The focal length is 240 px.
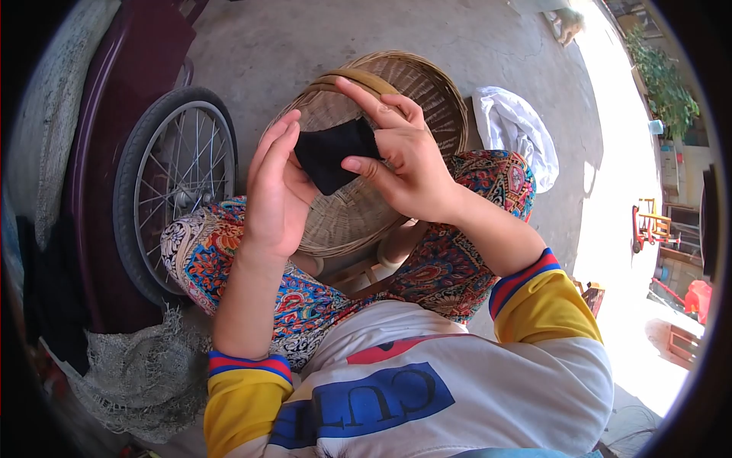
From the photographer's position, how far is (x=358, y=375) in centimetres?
23.3

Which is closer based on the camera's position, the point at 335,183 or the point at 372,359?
the point at 335,183

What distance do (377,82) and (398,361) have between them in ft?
1.228

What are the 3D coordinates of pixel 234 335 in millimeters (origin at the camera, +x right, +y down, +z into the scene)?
(-150, 132, 224)

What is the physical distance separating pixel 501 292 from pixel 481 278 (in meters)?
0.067

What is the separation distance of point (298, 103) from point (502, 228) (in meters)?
0.416

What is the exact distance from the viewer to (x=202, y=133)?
0.405 metres

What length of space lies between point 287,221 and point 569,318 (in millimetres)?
313

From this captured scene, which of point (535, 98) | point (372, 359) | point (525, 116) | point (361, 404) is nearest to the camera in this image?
point (361, 404)

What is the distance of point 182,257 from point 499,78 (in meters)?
1.137

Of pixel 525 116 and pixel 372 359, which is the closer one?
pixel 372 359

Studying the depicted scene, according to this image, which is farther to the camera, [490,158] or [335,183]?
[490,158]

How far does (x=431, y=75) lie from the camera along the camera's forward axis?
47.8 cm

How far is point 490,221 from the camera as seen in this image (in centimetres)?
21.8

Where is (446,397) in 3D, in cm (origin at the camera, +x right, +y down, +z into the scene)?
(7.9, 16.4, 16.5)

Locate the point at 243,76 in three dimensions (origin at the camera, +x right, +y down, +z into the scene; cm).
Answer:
(-39.3, -49.1, 59.0)

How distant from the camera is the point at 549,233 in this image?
848 mm

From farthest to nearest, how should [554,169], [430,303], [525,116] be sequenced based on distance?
1. [554,169]
2. [525,116]
3. [430,303]

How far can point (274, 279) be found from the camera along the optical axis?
216 millimetres

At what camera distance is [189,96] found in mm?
282

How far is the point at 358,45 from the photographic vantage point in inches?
24.76

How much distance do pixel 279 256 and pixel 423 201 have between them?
13.5cm

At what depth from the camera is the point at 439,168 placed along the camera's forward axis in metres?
0.184
